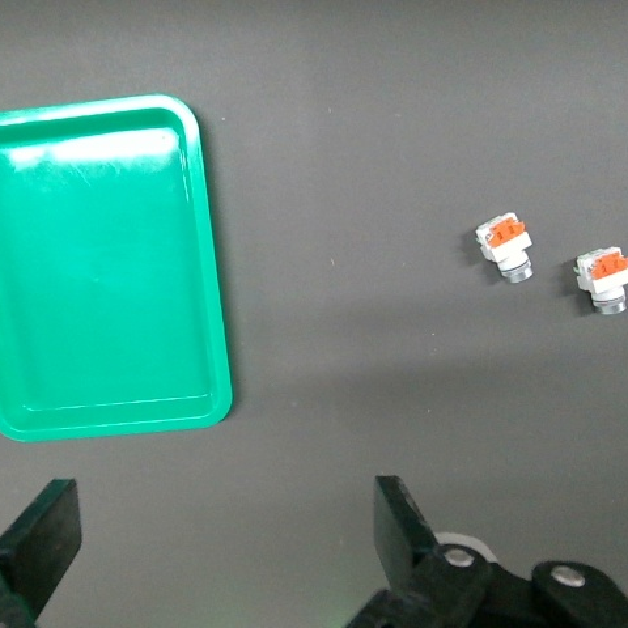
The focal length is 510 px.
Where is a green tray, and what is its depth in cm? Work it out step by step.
Position in the image: (75, 209)
Edges: (58, 106), (98, 435)
Span in pixels = √((98 - 58)² + (435 - 106)²) = 331 px
True span ≈ 33.3 cm
Distance from the camera = focal length · true span / span in pixels = 510 · 33.3 / 331 = 51.3 cm
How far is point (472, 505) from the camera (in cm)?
58.3
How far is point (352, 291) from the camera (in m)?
0.527
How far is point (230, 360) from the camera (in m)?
0.549
